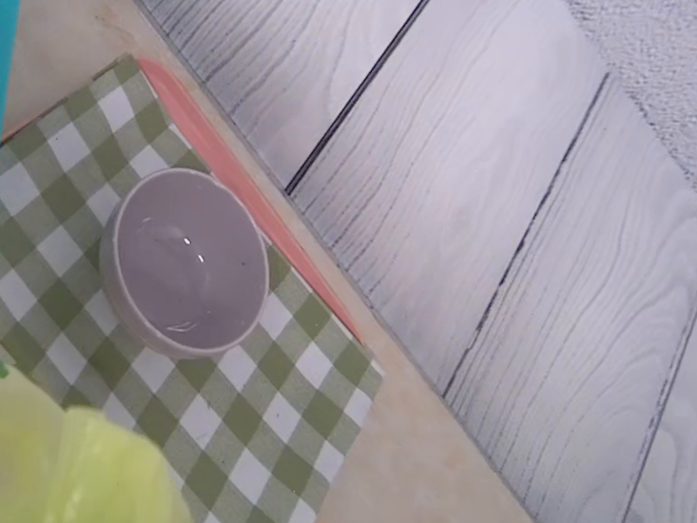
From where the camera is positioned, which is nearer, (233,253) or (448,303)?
(233,253)

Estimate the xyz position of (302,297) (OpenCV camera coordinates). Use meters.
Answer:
(-0.039, 0.025, 0.512)

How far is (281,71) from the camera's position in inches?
19.66

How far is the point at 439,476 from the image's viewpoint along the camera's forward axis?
1.918ft

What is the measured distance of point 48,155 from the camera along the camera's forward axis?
382mm

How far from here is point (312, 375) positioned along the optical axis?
49.7cm

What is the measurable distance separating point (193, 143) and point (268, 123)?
7.3 cm

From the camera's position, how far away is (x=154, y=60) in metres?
0.471

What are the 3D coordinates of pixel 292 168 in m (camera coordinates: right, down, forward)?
(-0.049, -0.072, 0.536)

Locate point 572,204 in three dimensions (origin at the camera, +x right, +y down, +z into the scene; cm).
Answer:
(15.4, -4.1, 51.6)

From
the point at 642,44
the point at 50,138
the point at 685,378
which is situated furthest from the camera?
the point at 685,378

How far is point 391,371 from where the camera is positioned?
57.4 cm

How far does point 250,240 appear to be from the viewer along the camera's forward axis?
0.428 m

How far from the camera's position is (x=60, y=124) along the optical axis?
0.390m

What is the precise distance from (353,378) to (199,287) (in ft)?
0.504

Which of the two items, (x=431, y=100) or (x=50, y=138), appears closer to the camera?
(x=50, y=138)

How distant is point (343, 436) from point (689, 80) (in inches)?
12.75

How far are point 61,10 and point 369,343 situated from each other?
349 millimetres

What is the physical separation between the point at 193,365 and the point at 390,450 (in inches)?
7.58

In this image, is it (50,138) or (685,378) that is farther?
(685,378)

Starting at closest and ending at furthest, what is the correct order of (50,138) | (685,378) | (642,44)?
(50,138), (642,44), (685,378)

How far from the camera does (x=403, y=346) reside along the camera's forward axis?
1.955 feet

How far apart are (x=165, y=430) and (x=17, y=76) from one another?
240 mm
